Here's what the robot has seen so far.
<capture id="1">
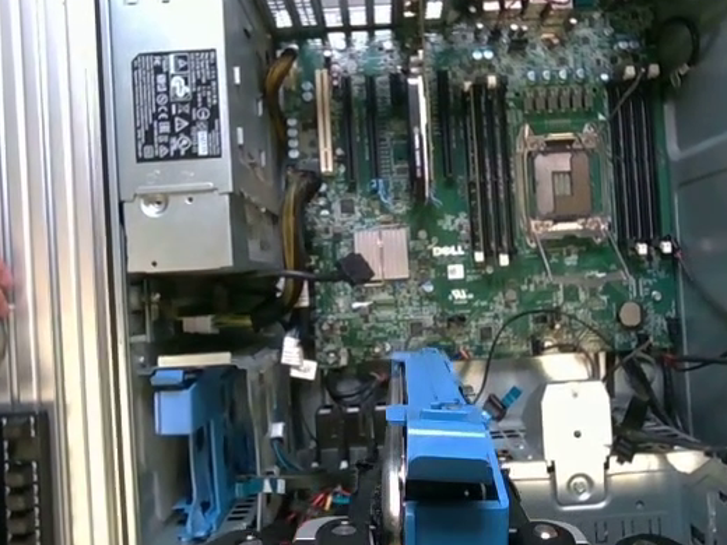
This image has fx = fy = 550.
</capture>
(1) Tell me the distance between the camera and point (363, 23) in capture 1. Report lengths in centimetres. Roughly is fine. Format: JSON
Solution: {"answer_cm": 47}
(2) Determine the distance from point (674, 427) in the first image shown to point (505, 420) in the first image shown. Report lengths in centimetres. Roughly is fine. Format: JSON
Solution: {"answer_cm": 14}
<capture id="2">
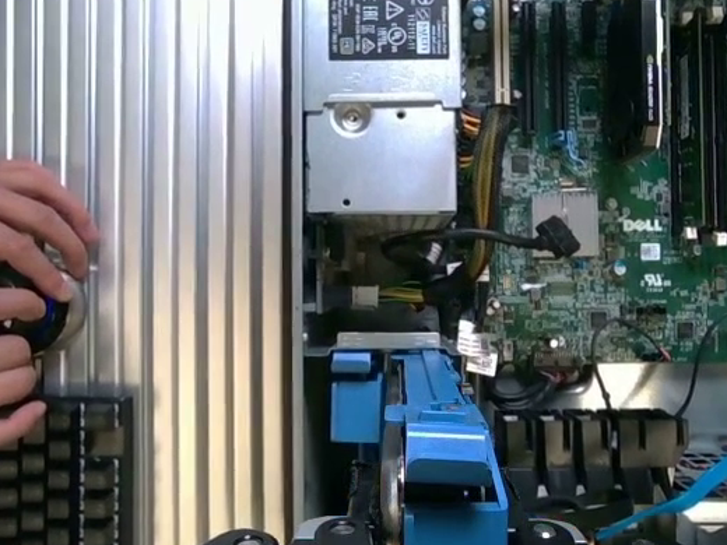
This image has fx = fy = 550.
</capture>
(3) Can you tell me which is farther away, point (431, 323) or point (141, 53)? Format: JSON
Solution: {"answer": "point (141, 53)"}
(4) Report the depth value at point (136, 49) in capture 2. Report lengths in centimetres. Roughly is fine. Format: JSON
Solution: {"answer_cm": 42}
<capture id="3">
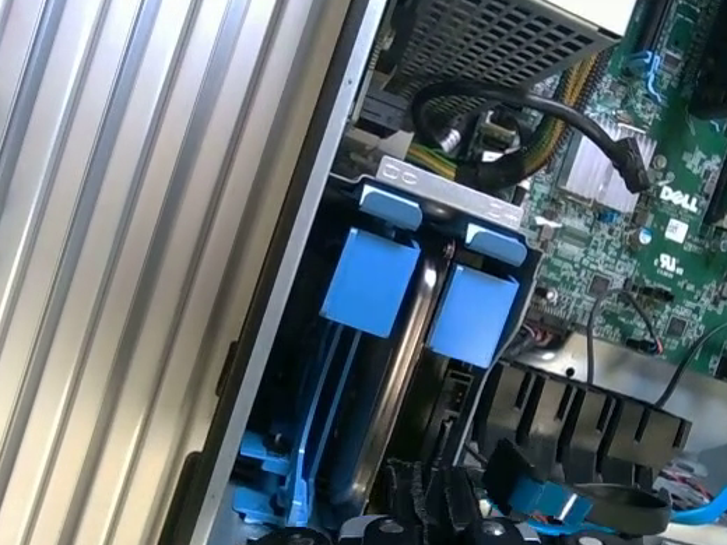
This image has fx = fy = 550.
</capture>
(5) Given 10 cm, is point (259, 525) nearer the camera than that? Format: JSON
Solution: {"answer": false}
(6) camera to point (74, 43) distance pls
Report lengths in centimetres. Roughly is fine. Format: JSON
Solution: {"answer_cm": 28}
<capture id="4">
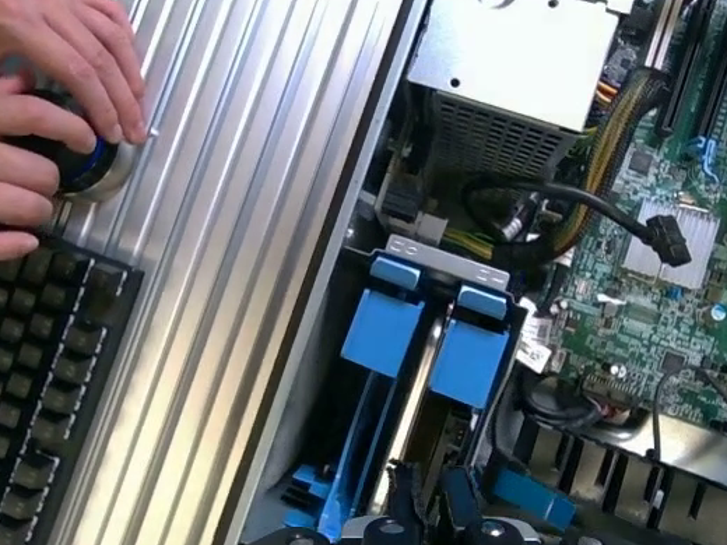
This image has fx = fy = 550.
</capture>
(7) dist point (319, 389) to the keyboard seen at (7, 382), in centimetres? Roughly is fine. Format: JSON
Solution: {"answer_cm": 22}
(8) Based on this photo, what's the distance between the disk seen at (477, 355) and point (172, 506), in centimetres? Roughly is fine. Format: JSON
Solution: {"answer_cm": 27}
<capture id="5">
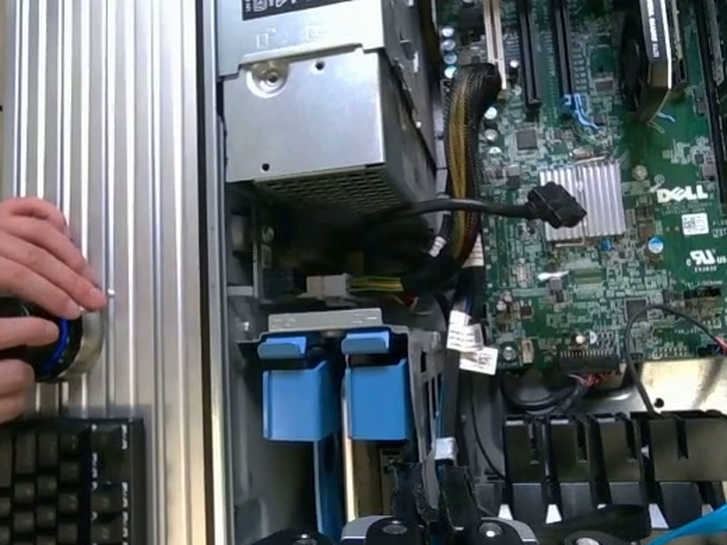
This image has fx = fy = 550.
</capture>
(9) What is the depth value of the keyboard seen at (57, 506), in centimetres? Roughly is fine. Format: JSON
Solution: {"answer_cm": 37}
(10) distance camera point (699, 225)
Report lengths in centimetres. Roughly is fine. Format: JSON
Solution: {"answer_cm": 30}
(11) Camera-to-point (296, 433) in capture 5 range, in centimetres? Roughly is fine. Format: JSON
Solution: {"answer_cm": 21}
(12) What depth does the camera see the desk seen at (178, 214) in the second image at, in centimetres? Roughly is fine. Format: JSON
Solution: {"answer_cm": 41}
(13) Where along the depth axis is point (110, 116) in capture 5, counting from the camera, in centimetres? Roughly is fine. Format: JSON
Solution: {"answer_cm": 44}
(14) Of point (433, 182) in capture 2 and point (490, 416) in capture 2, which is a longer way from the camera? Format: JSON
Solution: {"answer": "point (490, 416) in capture 2"}
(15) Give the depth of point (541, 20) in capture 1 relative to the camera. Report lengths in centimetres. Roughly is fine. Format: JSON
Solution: {"answer_cm": 46}
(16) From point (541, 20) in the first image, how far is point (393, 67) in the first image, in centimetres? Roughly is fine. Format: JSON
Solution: {"answer_cm": 13}
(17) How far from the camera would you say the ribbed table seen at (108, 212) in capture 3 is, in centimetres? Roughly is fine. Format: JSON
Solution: {"answer_cm": 29}
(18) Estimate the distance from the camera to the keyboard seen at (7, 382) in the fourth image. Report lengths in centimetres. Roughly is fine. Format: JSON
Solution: {"answer_cm": 34}
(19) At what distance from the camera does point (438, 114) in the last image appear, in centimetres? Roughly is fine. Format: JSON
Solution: {"answer_cm": 36}
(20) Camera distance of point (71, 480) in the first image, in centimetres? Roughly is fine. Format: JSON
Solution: {"answer_cm": 50}
